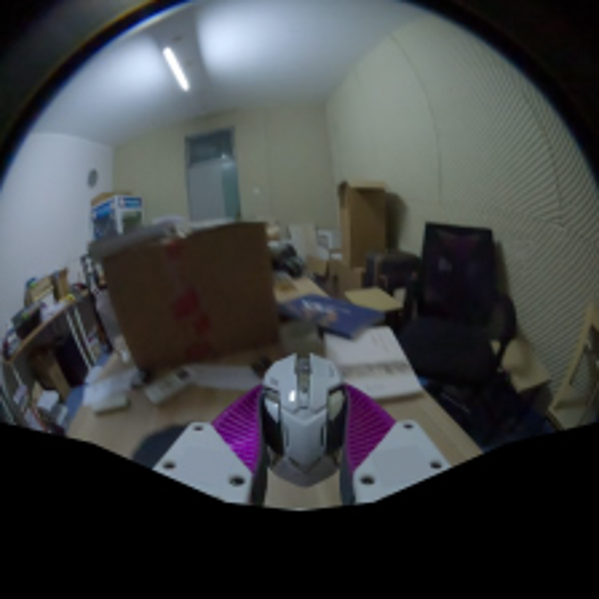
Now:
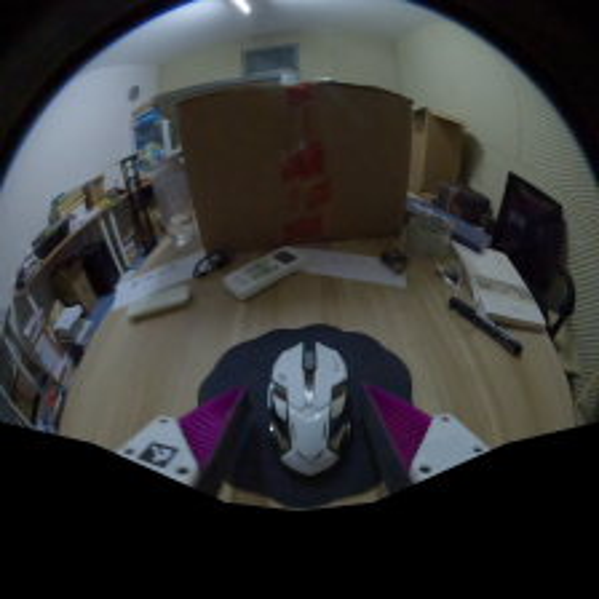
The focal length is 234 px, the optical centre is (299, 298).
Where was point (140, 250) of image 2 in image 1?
[103, 346]
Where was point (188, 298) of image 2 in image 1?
[127, 402]
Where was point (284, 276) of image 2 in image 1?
[181, 390]
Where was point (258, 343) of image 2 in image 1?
[161, 435]
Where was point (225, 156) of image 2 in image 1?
[135, 303]
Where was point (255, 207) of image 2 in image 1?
[161, 338]
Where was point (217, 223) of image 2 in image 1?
[140, 349]
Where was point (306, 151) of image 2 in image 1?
[185, 295]
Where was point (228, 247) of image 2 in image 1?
[151, 366]
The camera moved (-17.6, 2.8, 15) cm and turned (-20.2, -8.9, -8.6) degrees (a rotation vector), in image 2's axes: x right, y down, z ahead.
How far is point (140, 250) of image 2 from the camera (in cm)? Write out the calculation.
Same point in image 1: (103, 346)
Lens distortion: too large to triangulate
Depth by eye ≈ 212.9 cm
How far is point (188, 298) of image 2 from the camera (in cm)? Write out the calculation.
Same point in image 1: (127, 402)
Lens distortion: too large to triangulate
Depth by eye ≈ 32.6 cm
